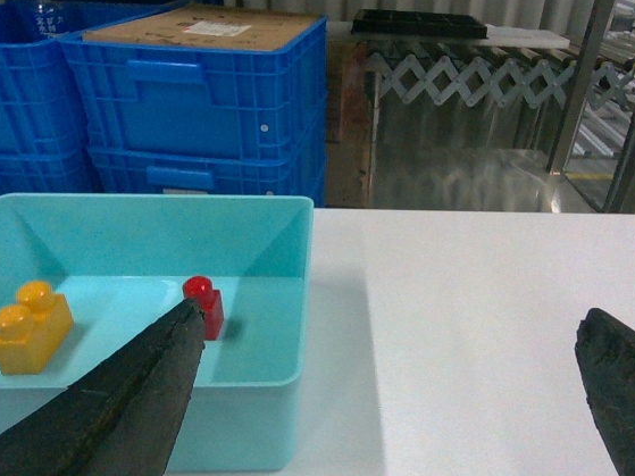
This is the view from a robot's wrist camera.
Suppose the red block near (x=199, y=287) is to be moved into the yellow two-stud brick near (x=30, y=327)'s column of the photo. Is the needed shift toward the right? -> no
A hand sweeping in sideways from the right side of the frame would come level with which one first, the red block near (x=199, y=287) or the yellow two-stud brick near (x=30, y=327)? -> the red block
